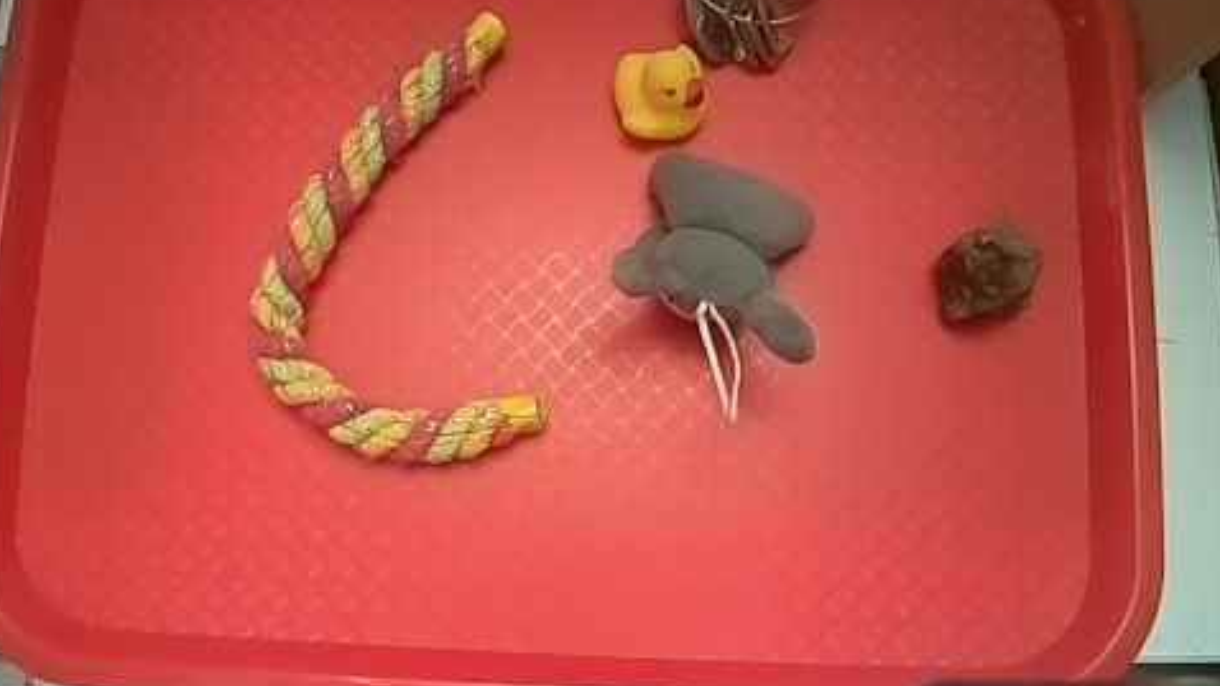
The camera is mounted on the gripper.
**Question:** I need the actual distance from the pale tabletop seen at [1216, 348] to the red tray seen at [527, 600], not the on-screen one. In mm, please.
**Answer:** roughly 268 millimetres

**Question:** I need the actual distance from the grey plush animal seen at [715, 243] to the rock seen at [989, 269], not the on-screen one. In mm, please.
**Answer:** roughly 92 millimetres

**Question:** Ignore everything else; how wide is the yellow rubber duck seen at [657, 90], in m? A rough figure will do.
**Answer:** Around 0.03 metres, I'd say.

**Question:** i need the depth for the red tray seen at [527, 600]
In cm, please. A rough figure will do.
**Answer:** Estimated at 28 centimetres.

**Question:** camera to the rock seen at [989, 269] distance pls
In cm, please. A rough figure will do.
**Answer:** Looks like 27 centimetres.

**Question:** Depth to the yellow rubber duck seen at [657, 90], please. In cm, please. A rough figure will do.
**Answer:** Its depth is about 28 centimetres.

